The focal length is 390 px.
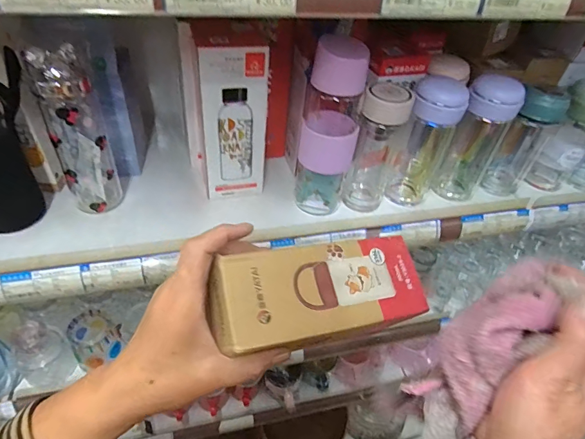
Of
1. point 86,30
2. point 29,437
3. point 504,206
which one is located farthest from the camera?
point 504,206

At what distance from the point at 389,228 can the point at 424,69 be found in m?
0.210

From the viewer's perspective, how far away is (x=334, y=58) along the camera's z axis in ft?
1.306

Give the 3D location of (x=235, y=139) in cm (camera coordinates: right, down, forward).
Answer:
(-7.0, -10.0, 48.1)

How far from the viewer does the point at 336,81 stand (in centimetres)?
41.2

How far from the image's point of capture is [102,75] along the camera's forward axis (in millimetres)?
453

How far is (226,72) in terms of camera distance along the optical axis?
0.421 meters

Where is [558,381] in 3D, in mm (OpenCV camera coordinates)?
(156, 95, 228)

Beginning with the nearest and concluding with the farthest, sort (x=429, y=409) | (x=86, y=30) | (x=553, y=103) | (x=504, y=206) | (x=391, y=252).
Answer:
(x=429, y=409) → (x=391, y=252) → (x=86, y=30) → (x=553, y=103) → (x=504, y=206)

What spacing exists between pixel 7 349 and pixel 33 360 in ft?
0.151

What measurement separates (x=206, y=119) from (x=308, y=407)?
0.747m

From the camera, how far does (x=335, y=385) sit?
3.060 ft

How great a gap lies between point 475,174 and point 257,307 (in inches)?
17.14

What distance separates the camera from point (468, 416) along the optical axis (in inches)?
10.43

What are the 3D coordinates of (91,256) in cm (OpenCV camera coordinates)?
(-22.7, 4.2, 43.6)

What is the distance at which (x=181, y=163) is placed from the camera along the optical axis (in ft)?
1.795

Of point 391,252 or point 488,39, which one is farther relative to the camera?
point 488,39

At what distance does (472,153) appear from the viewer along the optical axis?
1.867ft

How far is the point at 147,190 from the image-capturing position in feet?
1.713

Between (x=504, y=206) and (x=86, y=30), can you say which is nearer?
(x=86, y=30)

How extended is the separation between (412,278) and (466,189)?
30.2cm

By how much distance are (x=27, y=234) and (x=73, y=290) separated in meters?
0.098
